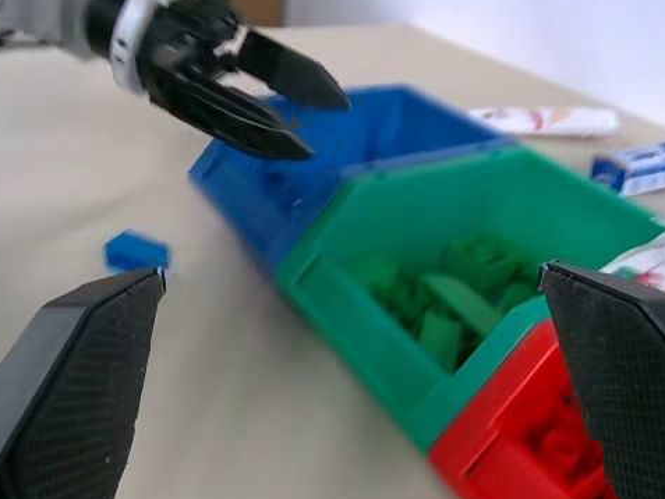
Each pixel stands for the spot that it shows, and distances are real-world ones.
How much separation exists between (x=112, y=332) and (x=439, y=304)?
0.22m

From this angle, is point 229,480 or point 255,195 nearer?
point 229,480

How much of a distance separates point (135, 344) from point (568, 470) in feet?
0.57

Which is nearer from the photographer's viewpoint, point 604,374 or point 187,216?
point 604,374

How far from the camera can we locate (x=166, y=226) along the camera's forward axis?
364 mm

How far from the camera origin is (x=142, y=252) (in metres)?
0.31

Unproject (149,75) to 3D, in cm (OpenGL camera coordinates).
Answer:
(-9.1, 8.6, -27.1)

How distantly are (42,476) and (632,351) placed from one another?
0.07 m

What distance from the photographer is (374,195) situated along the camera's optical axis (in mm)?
280

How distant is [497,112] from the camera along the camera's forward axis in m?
0.59

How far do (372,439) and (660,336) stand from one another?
0.611 ft

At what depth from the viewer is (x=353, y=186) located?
27.1cm

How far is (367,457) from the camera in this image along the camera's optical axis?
23.1cm

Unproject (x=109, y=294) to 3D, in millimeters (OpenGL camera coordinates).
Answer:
(-32, -7, -80)

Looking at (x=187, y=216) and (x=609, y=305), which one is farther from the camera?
(x=187, y=216)

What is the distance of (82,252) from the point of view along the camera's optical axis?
32.9 cm

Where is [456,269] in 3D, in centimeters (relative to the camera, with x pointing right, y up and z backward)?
(7.4, -1.2, -32.9)

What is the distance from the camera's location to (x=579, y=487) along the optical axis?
19.0 cm

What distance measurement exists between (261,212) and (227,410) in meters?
0.11

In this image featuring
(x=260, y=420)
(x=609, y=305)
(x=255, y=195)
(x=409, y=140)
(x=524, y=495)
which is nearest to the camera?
(x=609, y=305)

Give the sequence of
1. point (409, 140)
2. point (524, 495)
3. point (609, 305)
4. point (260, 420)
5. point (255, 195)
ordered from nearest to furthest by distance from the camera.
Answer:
point (609, 305) → point (524, 495) → point (260, 420) → point (255, 195) → point (409, 140)

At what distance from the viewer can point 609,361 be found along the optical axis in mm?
80

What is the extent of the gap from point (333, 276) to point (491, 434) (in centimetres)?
10.2
